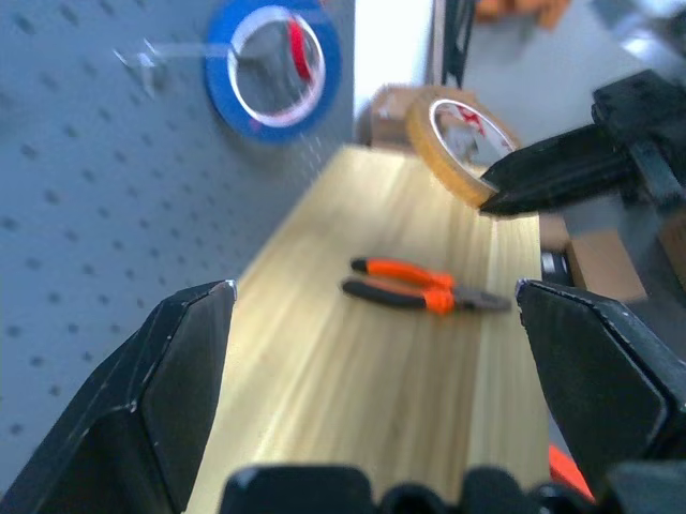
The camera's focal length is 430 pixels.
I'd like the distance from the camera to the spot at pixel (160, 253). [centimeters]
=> About 29.4 centimetres.
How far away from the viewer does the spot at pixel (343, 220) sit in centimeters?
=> Maybe 50.7 centimetres.
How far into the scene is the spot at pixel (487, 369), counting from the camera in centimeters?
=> 34.3 centimetres, roughly.
